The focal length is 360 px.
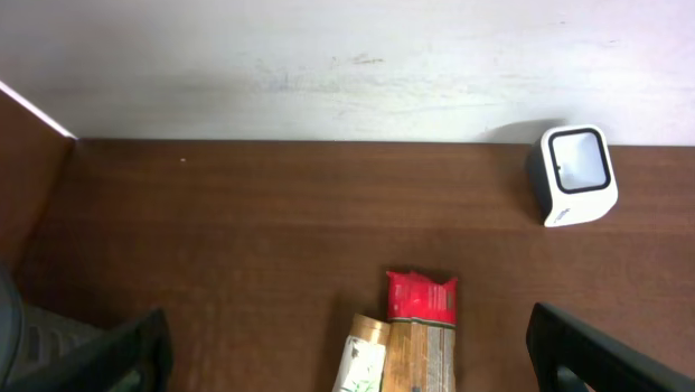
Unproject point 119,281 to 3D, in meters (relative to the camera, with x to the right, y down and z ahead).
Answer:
(-0.330, 0.124, 0.524)

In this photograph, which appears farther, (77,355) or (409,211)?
(409,211)

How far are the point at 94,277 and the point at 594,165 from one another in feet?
2.37

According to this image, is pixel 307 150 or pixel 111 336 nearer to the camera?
pixel 111 336

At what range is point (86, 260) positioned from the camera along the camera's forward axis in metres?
0.54

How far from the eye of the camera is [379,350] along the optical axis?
0.43m

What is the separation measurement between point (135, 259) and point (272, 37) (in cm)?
37.6

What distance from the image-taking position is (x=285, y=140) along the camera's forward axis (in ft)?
2.03

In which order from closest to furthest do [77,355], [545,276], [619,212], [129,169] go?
1. [77,355]
2. [545,276]
3. [619,212]
4. [129,169]

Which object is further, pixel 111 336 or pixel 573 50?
pixel 573 50

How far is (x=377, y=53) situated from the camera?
444mm

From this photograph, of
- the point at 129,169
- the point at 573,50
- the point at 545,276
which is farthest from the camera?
the point at 129,169

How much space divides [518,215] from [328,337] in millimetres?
326

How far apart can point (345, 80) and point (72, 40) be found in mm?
345

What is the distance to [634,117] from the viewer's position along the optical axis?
516 mm

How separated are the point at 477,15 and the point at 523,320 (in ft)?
1.24

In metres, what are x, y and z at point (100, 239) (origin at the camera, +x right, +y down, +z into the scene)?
(-0.380, 0.066, 0.557)

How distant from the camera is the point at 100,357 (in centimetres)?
7.4

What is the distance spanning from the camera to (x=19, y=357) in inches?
9.66

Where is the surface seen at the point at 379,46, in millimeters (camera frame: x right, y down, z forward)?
(39, -178, 433)

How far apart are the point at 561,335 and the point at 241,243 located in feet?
1.67

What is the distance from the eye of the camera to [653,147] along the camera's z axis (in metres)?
0.57

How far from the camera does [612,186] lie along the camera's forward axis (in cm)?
47.5
